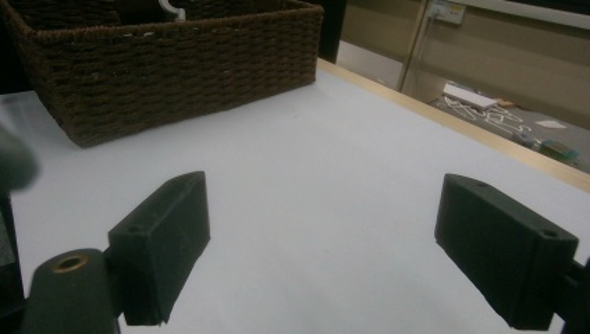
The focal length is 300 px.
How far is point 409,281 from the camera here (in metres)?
0.238

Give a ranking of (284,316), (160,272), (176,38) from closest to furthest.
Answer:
(160,272), (284,316), (176,38)

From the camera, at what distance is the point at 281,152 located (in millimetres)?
364

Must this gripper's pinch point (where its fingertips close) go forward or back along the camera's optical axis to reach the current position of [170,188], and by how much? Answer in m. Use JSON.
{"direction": "back", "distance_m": 0.028}

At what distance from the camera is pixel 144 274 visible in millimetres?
66

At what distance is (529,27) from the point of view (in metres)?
1.321

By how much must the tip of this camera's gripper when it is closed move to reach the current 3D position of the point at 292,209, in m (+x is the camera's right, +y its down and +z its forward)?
(-0.010, 0.034, 0.178)

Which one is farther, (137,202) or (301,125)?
(301,125)

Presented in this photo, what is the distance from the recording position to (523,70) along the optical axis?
54.89 inches

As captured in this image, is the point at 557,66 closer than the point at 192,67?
No

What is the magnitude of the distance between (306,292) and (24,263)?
0.691ft

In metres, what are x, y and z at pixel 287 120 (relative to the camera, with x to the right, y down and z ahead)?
(-0.010, -0.066, 0.426)

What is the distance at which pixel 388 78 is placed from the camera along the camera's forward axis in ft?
6.443

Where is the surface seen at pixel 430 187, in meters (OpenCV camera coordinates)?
(0.150, 0.022, 0.334)

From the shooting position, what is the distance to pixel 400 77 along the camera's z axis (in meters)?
1.841

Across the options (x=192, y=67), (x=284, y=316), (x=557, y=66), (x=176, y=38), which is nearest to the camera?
(x=284, y=316)

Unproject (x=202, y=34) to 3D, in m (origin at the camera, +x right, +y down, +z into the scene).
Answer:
(-0.111, -0.160, 0.362)

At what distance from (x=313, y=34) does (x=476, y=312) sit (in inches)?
16.90

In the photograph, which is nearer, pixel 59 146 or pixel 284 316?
pixel 284 316

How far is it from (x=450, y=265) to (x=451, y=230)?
192 mm

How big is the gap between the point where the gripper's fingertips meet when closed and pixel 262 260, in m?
0.151

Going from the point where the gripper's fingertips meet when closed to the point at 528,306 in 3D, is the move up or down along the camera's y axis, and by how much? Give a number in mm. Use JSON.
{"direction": "down", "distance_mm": 25}

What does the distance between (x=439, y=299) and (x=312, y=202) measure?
0.134 m

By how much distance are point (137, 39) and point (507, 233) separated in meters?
0.362

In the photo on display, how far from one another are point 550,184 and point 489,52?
4.616 ft

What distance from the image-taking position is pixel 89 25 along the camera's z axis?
490 millimetres

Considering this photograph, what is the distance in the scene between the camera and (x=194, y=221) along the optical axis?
8.8cm
